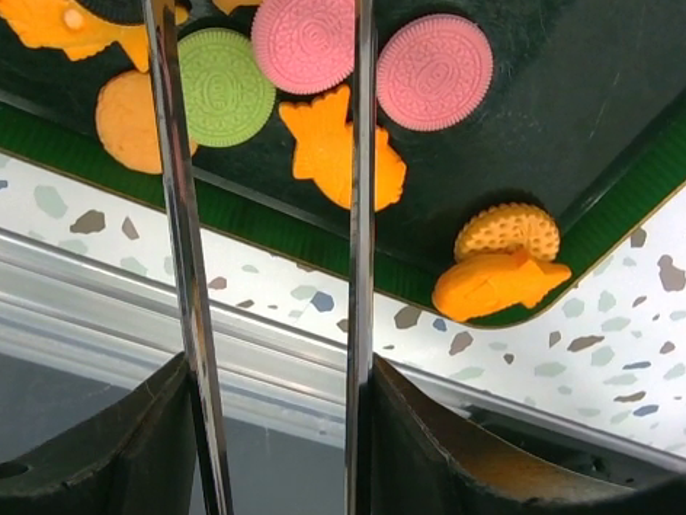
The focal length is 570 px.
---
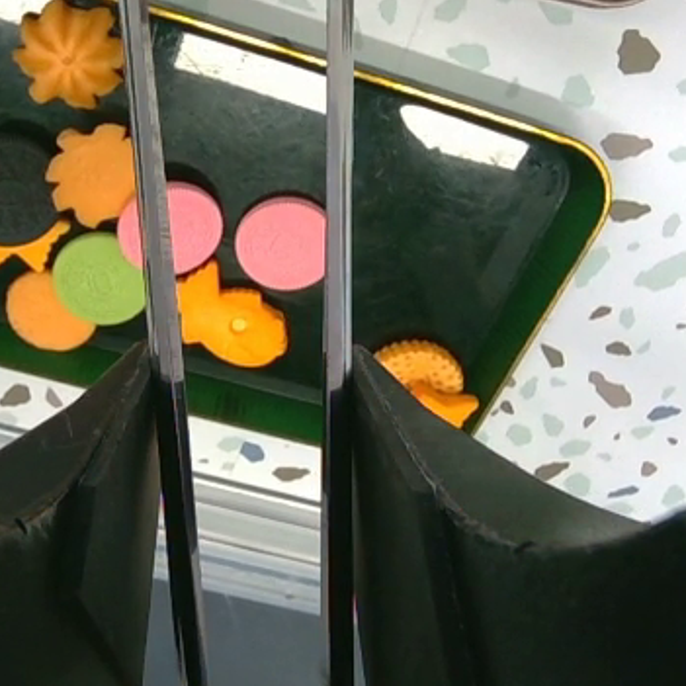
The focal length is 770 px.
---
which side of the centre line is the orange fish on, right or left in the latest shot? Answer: left
